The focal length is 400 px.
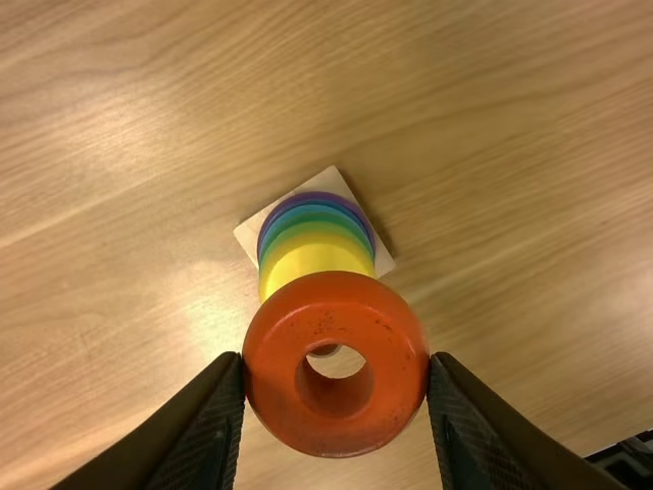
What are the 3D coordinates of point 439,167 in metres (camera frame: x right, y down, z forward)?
(0.080, -0.055, 0.294)

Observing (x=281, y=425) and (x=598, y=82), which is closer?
(x=281, y=425)

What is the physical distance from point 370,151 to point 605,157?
0.179 m

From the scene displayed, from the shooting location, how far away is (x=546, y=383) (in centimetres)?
32.0

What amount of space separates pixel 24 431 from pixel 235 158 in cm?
26.5

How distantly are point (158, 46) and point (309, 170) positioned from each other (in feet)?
0.442

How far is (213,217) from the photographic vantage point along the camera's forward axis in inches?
11.45

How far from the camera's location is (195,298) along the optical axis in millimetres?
298

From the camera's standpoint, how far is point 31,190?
0.926ft

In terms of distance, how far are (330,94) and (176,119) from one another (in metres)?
0.111

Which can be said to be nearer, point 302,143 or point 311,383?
point 311,383

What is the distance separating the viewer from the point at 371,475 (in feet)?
1.057

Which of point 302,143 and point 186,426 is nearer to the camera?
point 186,426

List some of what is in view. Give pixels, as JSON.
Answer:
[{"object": "yellow ring", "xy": [311, 255]}]

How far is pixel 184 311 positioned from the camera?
29.9 centimetres

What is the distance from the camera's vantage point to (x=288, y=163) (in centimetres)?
28.9

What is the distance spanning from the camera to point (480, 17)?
0.282m

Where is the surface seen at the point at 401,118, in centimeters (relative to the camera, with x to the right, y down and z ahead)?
(5.2, -9.0, 28.9)
